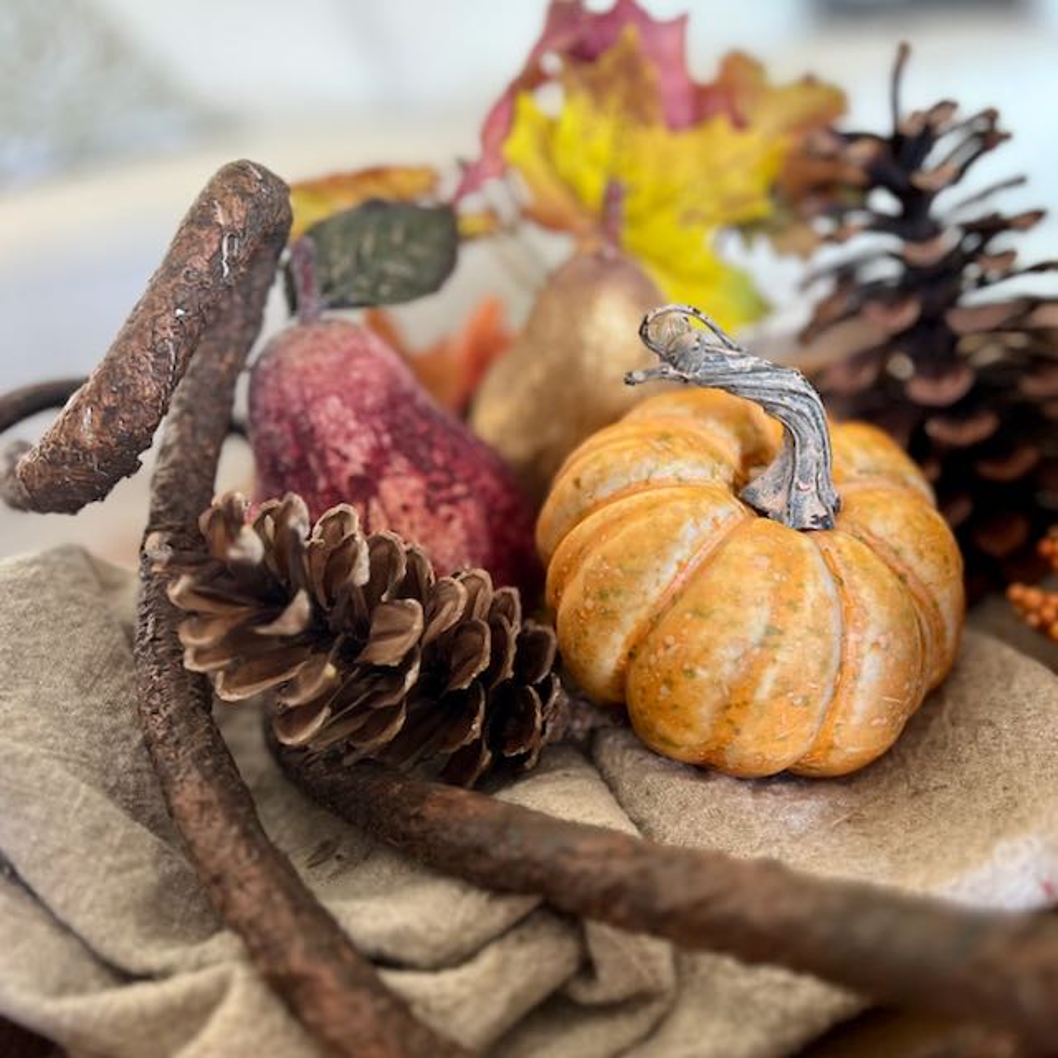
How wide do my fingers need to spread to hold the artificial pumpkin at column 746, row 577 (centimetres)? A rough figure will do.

Looks like 8 centimetres.

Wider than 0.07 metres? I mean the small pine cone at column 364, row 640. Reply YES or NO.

NO

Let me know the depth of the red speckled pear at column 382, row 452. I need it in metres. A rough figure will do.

Roughly 0.40 metres from the viewpoint.

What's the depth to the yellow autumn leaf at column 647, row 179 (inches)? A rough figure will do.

Depth: 19 inches.

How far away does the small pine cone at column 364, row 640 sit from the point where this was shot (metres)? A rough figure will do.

The depth is 0.35 metres.

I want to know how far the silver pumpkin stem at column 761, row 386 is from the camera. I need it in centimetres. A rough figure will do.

Roughly 36 centimetres from the viewpoint.

